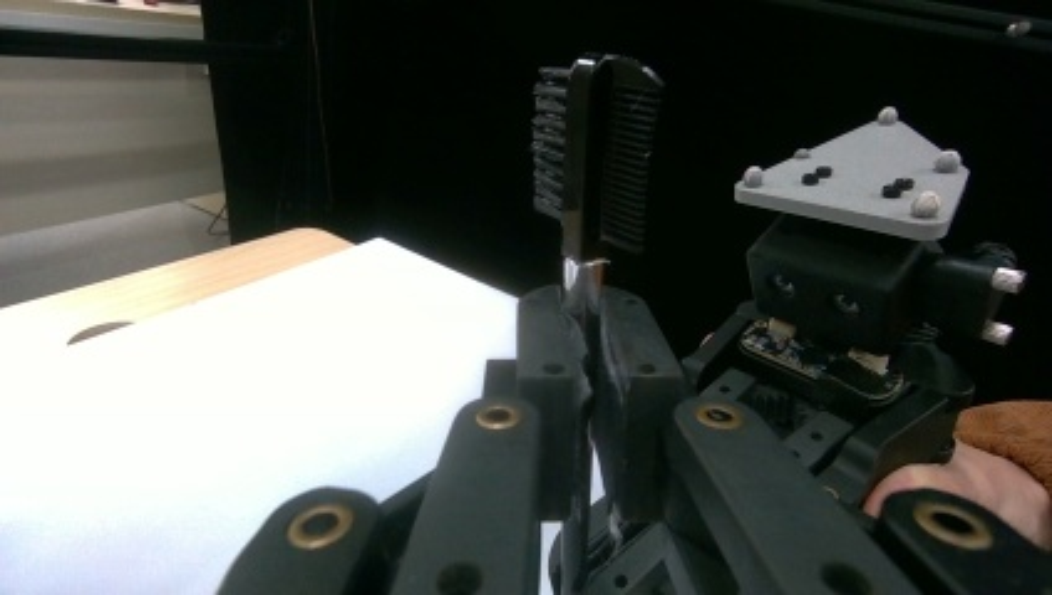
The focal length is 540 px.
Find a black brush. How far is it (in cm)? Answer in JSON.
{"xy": [596, 97], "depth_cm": 8.6}
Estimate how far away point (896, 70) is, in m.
0.780
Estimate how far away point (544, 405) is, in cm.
7.9
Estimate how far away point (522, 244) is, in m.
1.184
